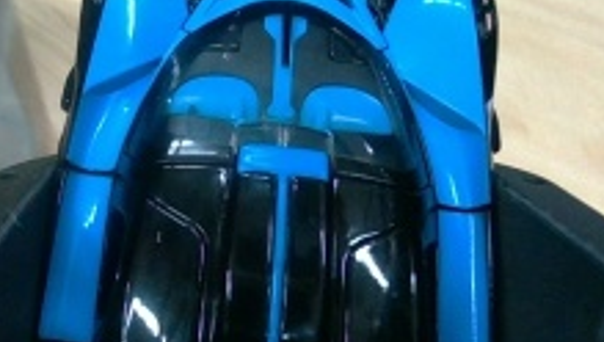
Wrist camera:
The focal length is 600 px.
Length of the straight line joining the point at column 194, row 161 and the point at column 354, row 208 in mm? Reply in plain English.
Best guess: 23 mm.
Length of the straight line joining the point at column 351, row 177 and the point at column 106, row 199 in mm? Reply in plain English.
Best guess: 34 mm.
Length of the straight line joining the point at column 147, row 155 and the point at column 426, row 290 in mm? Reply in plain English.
Best guess: 43 mm.
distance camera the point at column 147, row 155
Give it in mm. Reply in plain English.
85 mm or so.
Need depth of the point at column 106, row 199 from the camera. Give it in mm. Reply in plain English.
Looks like 79 mm.
